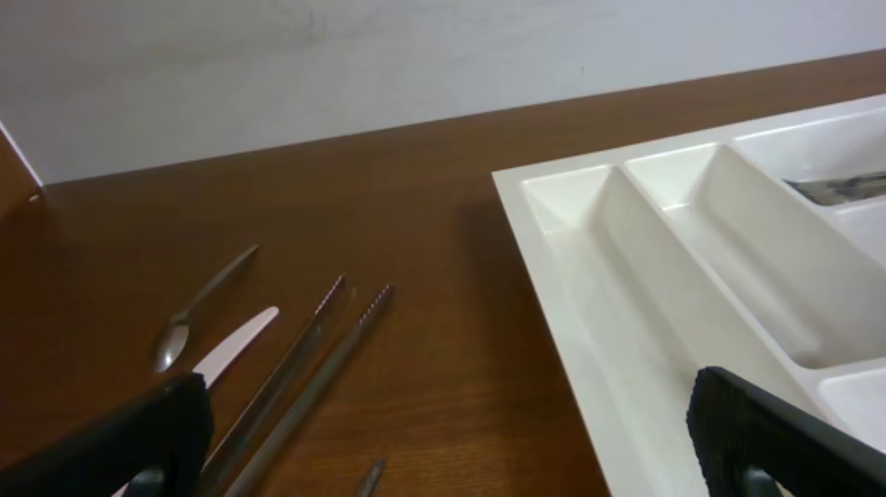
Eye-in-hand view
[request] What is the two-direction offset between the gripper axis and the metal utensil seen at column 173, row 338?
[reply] 19.9 centimetres to the left and 16.2 centimetres down.
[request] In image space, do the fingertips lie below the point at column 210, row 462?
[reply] No.
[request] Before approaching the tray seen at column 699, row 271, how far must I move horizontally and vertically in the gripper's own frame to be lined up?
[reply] 13.8 centimetres to the right and 8.0 centimetres down.
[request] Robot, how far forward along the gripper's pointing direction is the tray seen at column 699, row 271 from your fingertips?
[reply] 17.1 centimetres.
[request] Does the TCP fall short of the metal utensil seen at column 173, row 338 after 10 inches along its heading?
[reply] No.
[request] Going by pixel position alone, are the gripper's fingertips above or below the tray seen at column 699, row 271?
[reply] Below.
